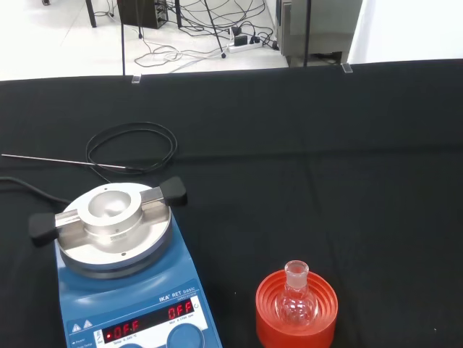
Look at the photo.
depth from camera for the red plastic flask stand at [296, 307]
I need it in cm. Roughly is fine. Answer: around 51 centimeters
